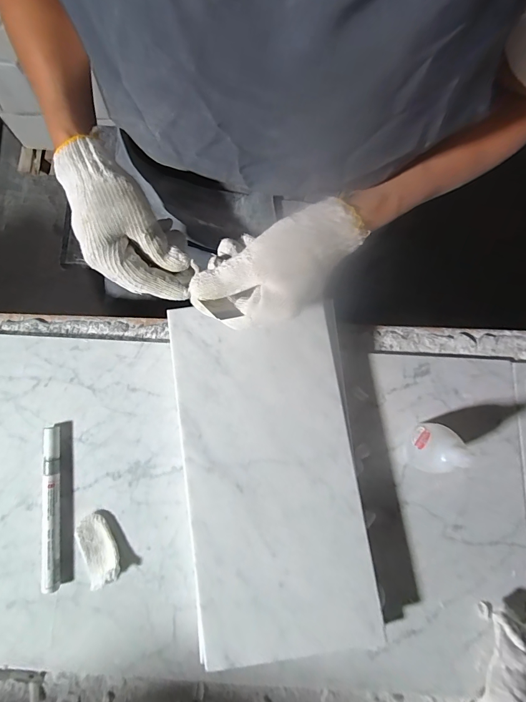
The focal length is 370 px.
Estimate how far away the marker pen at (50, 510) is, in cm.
35.3
